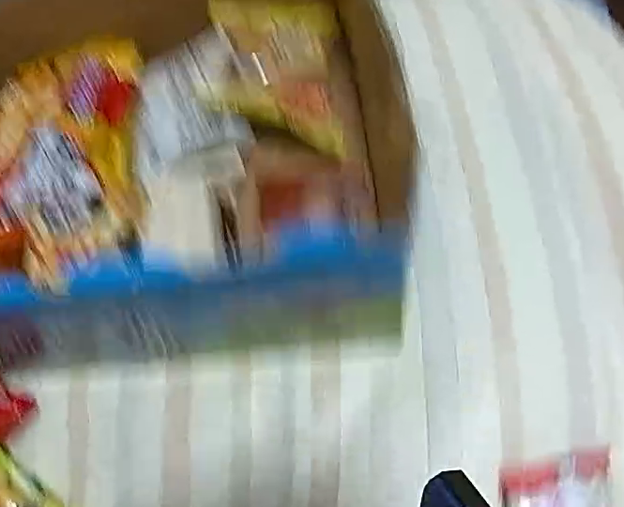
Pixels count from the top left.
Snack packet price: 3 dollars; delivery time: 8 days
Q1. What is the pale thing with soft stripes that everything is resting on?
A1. A striped cloth

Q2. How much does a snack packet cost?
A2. 3 dollars

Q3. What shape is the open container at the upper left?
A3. Rectangular, like a box

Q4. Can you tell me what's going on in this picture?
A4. A blurry view shows an open cardboard box full of colorful packets on a striped cloth, with a few more items lying outside it.

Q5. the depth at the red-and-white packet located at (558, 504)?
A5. 25.3 centimeters

